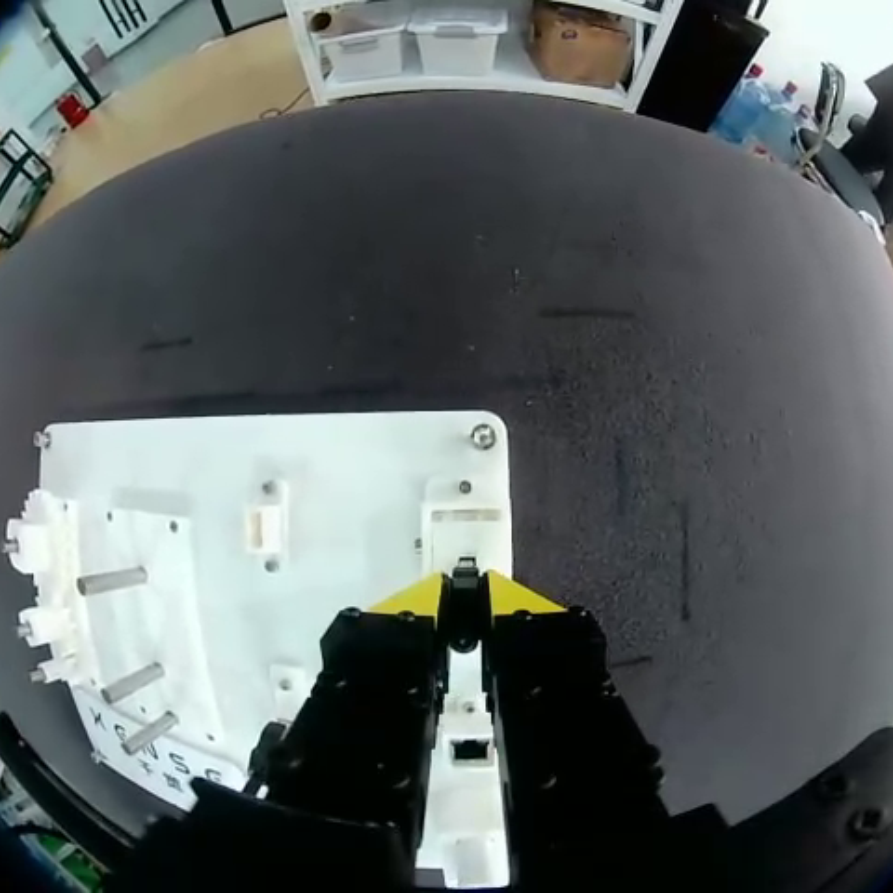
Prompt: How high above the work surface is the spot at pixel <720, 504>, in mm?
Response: Its height is 0 millimetres.

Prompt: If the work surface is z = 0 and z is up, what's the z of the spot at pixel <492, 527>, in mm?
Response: Its height is 28 millimetres.

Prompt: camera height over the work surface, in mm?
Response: It's 155 millimetres up.

